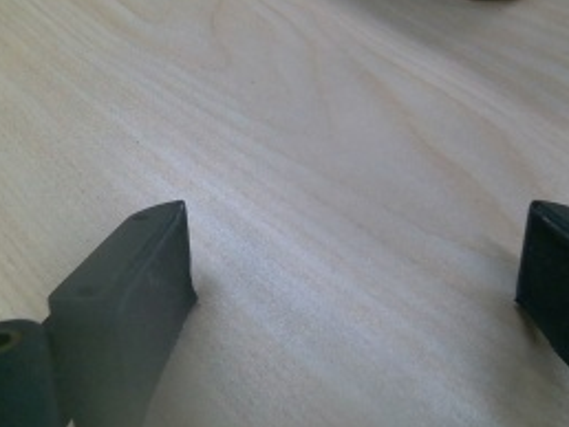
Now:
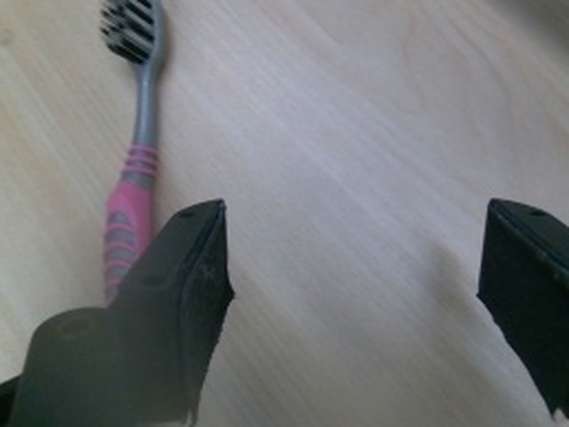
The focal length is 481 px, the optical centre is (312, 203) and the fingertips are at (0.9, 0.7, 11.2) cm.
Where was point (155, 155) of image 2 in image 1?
out of view
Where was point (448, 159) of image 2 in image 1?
[255, 106]
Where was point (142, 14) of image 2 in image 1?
out of view
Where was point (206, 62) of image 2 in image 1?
[8, 47]
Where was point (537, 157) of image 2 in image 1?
[344, 96]
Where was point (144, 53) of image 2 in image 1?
out of view
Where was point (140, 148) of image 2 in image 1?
out of view
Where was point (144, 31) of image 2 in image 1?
out of view
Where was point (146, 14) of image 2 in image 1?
out of view
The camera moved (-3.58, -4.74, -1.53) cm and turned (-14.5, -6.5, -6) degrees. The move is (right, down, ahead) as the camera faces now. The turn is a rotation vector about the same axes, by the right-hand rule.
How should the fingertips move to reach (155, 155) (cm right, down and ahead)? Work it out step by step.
In image 1: out of view, so can't triangulate
Estimated depth ≈ 14.2 cm
Right of the camera = (x - centre x) × depth / focal length = (155 - 312) × 14.2 / 481 = -4.6 cm
Down from the camera = (y - centre y) × depth / focal length = (155 - 203) × 14.2 / 481 = -1.4 cm
From the fingertips = (right, down, depth) - fingertips = (-4.6, -1.4, 14.2) - (0.9, 0.7, 11.2) = (-5.5, -2.1, 3.0) cm
Would closing now pinch that exact spot? no
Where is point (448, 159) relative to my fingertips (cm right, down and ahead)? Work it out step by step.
In image 1: (255, 106)
Lens distortion: small
Without the rotation = (255, 106) rotated by (14.5, 6.5, 6) degrees = (325, -33)
Disparity in y = -33 - 159 = -192 px
Pixels from centre = -33 - 203 = -236 px
Depth = (focal length × move down - pixels from centre × move ahead) / disparity = (481 × (-4.74) - (-236) × (-1.53)) / (-192) = (-2279.94 - 361.08) / (-192) = -2641.02 / (-192) = 13.8 cm
Right of the camera = (x - centre x) × depth / focal length = (448 - 312) × 13.8 / 481 = 3.9 cm
Down from the camera = (y - centre y) × depth / focal length = (159 - 203) × 13.8 / 481 = -1.3 cm
From the fingertips = (right, down, depth) - fingertips = (3.9, -1.3, 13.8) - (0.9, 0.7, 11.2) = (3.0, -2.0, 2.6) cm
Would closing now pinch that exact spot? no
